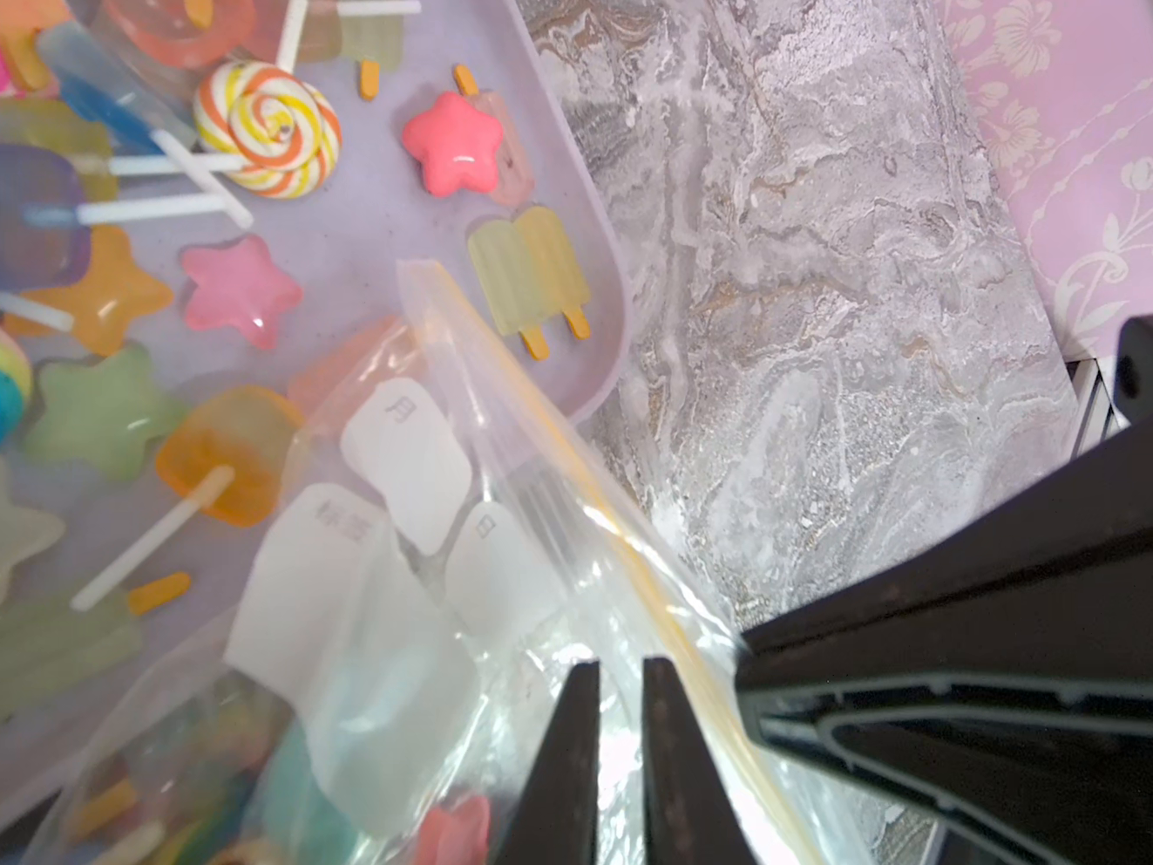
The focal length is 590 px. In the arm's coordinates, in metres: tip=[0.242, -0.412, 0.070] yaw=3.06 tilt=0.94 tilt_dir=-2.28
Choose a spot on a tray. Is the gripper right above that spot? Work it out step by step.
Tray: pixel (336, 237)
Spot straight below the gripper: (477, 632)
Error right in the image ≈ -0.040 m
Error up in the image ≈ 0.082 m
Image right, in the arm's axes = (cos(yaw), sin(yaw)) = (cos(3.06), sin(3.06)) = (-0.997, 0.082)
Image up, in the arm's axes = (-sin(yaw), cos(yaw)) = (-0.082, -0.997)
Move = error right · image right + error up · image up = -0.040 · (-0.997, 0.082) + 0.082 · (-0.082, -0.997) = (0.033, -0.085) m
Goal = tip + move = (0.242, -0.412) + (0.033, -0.085) = (0.275, -0.497) m
Distance to move = √(0.033² + (-0.085)²) = 0.091 m
Lined up (within 0.02 m)? 0.091 ≥ 0.02, so no
